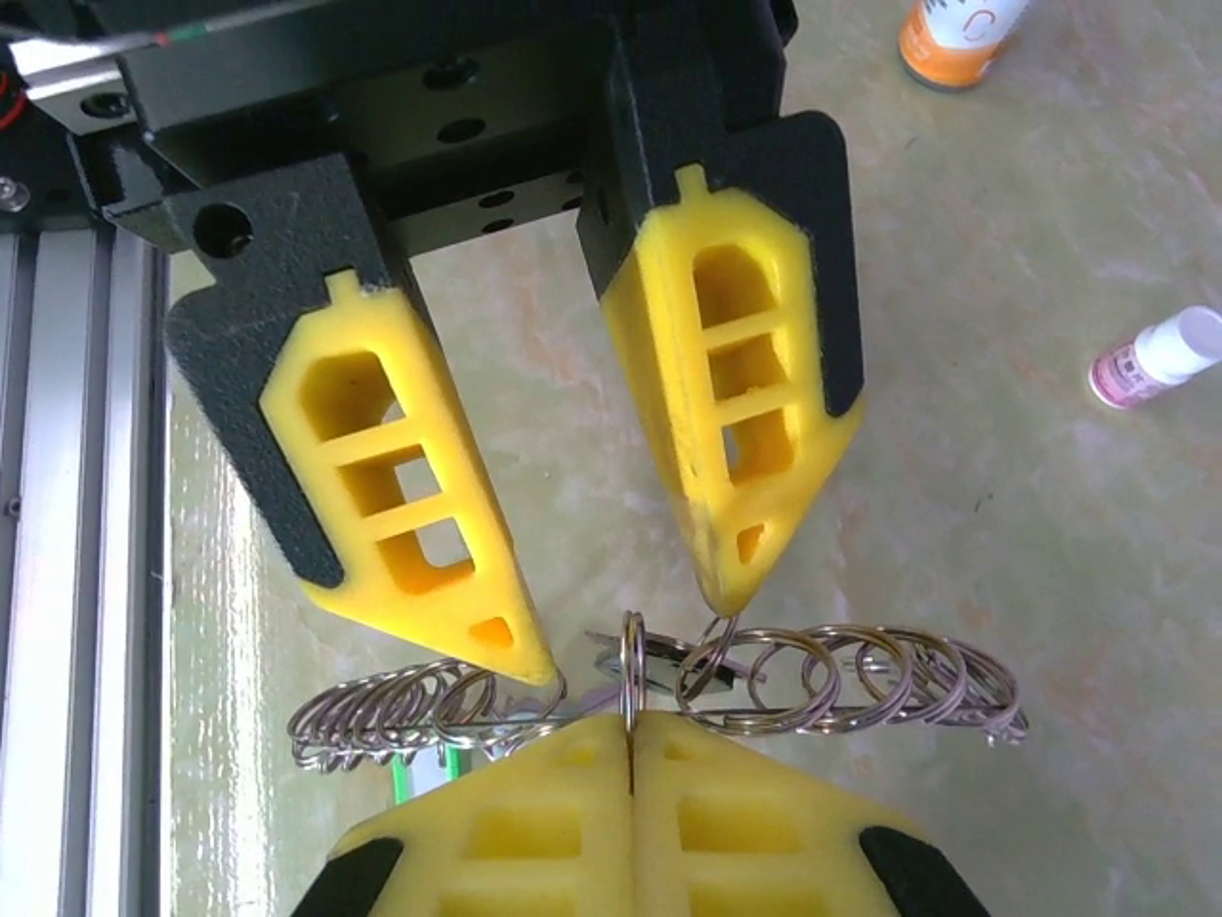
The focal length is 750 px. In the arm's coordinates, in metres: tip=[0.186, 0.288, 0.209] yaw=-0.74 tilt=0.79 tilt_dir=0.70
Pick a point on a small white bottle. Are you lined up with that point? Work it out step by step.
Small white bottle: at (1177, 348)
Going straight down, the gripper lands at: (560, 740)
Offset right in the image ≈ 0.251 m
Offset up in the image ≈ 0.146 m
Image right, in the arm's axes = (cos(yaw), sin(yaw)) = (cos(-0.74), sin(-0.74)) = (0.738, -0.674)
Image up, in the arm's axes = (-sin(yaw), cos(yaw)) = (0.674, 0.738)
Move = offset right × image right + offset up × image up = 0.251 × (0.738, -0.674) + 0.146 × (0.674, 0.738) = (0.284, -0.061) m
New position = tip + move = (0.186, 0.288) + (0.284, -0.061) = (0.470, 0.227) m
Length of the move = √(0.284² + (-0.061)²) = 0.290 m
Lined up (within 0.02 m)? 0.290 ≥ 0.02, so no
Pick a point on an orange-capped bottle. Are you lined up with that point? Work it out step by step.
Orange-capped bottle: at (951, 39)
Going straight down, the gripper lands at: (560, 740)
Offset right in the image ≈ 0.189 m
Offset up in the image ≈ 0.321 m
Image right, in the arm's axes = (cos(yaw), sin(yaw)) = (cos(-0.74), sin(-0.74)) = (0.738, -0.674)
Image up, in the arm's axes = (-sin(yaw), cos(yaw)) = (0.674, 0.738)
Move = offset right × image right + offset up × image up = 0.189 × (0.738, -0.674) + 0.321 × (0.674, 0.738) = (0.356, 0.110) m
New position = tip + move = (0.186, 0.288) + (0.356, 0.110) = (0.542, 0.398) m
Length of the move = √(0.356² + 0.110²) = 0.373 m
Lined up (within 0.02 m)? 0.373 ≥ 0.02, so no
